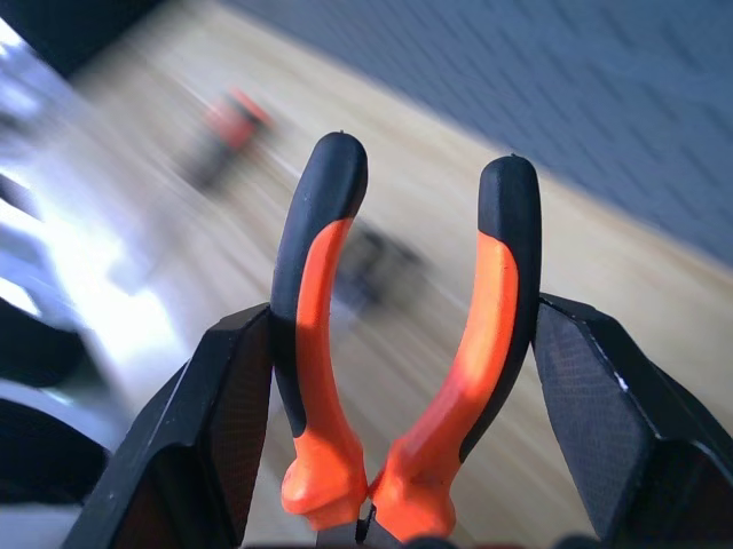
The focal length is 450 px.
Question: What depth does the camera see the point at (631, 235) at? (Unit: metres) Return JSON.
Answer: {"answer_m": 0.253}

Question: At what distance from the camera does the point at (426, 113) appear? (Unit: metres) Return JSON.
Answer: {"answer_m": 0.340}

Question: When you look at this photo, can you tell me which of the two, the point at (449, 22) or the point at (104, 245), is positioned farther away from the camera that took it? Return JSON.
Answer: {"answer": "point at (104, 245)"}

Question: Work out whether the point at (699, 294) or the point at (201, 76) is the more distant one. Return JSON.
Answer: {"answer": "point at (201, 76)"}

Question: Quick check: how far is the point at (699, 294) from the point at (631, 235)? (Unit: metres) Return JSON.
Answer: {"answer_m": 0.046}

